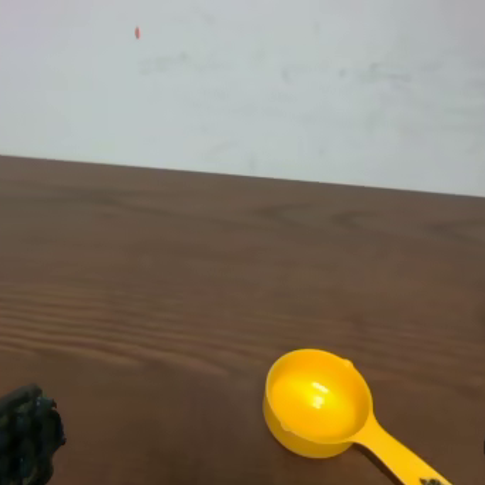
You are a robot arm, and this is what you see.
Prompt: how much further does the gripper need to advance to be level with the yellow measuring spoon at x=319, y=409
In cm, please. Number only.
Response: 14.6

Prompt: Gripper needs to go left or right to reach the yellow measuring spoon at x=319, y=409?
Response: right

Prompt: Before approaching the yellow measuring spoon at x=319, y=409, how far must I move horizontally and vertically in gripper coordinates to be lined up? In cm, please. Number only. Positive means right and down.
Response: [2.7, 14.1]

